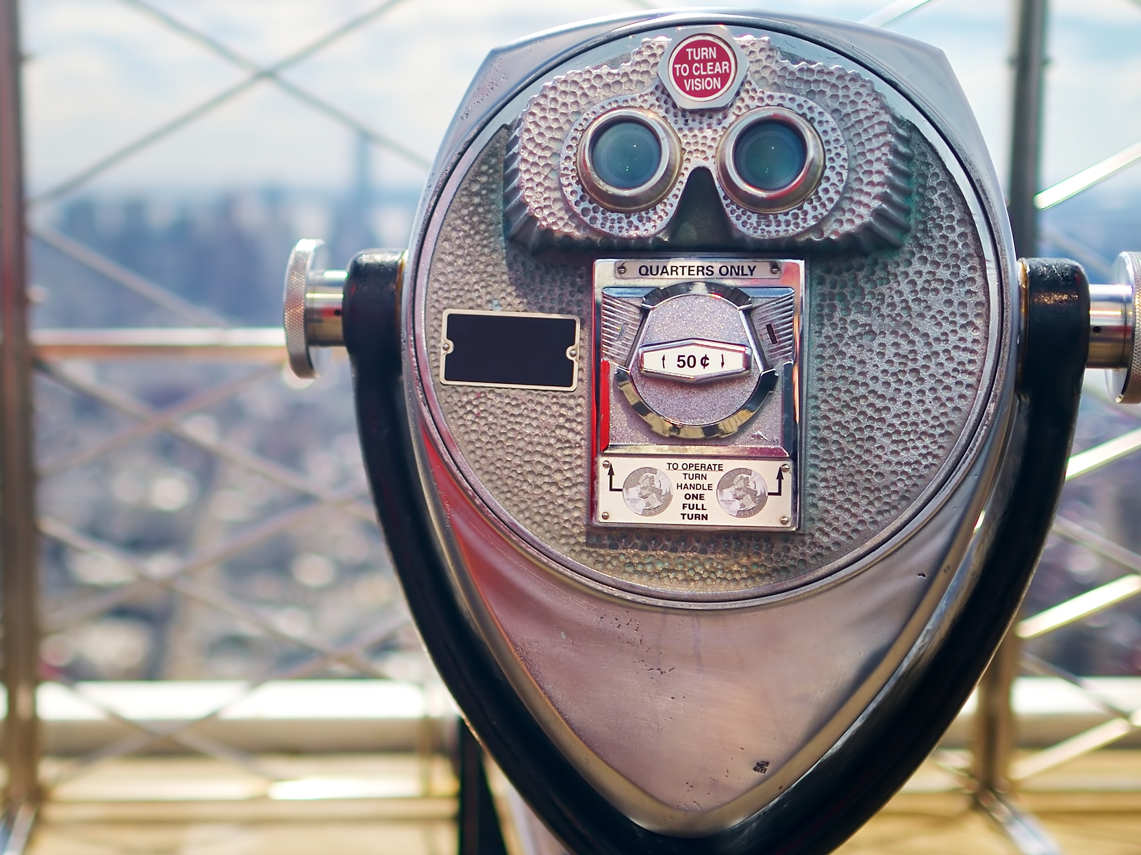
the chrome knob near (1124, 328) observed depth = 795mm
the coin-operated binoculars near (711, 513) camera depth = 762mm
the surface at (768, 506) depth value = 760mm
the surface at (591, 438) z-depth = 772mm
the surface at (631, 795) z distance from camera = 800mm
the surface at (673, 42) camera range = 792mm
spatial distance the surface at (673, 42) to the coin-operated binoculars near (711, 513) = 212mm
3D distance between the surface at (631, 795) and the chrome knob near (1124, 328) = 307mm
